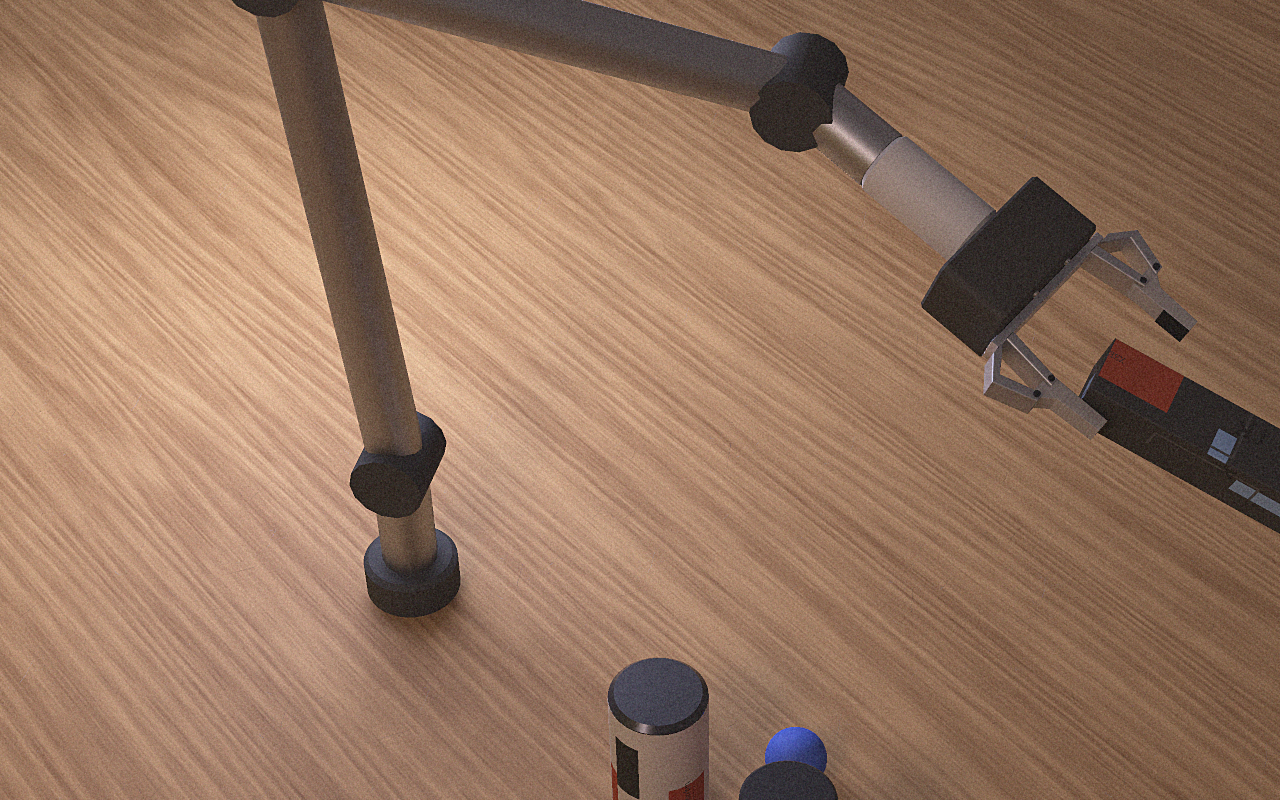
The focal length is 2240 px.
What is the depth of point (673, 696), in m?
1.452
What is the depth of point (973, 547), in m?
1.716
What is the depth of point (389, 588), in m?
1.653
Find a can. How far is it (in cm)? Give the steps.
Location: (659, 732)
Edges: (609, 728), (708, 728)
Apparent size = 708 - 609 = 99 px
Real size: about 6.4 cm
Distance = focal length * real size / apparent size = 2240 * 6.4 / 99 = 144.8 cm
